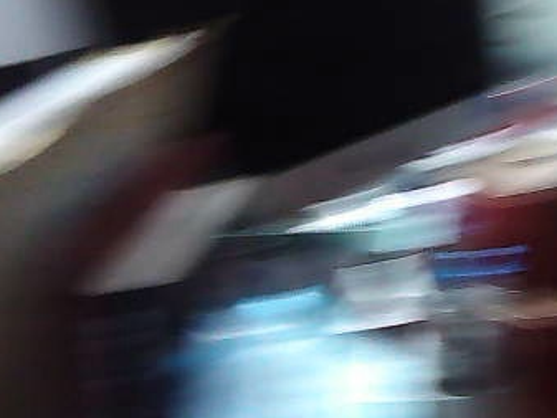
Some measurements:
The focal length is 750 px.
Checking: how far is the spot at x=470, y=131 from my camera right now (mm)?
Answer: 985
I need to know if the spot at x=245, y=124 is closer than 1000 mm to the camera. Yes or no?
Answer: Yes.
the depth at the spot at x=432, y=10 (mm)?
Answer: 892
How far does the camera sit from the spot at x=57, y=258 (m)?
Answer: 0.335
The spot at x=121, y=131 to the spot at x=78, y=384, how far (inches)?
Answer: 4.9
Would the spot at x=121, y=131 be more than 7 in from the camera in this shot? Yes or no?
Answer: Yes.
